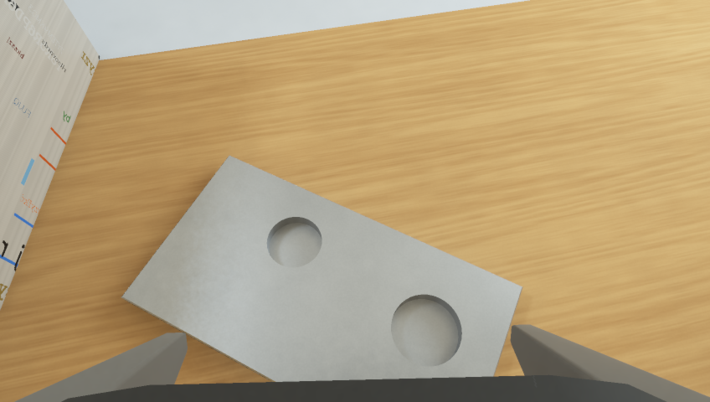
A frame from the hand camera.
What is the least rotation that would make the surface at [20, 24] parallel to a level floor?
90 deg.
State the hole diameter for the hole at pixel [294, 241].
1.0 in.
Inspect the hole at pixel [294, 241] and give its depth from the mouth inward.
0.3 in.
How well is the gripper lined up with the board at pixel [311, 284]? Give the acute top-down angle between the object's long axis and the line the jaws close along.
28 deg.
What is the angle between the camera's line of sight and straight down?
28 deg.
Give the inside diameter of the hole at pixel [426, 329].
1.2 in.
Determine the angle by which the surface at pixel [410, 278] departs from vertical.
90 deg.
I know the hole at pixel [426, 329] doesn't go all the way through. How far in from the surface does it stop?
0.3 in.
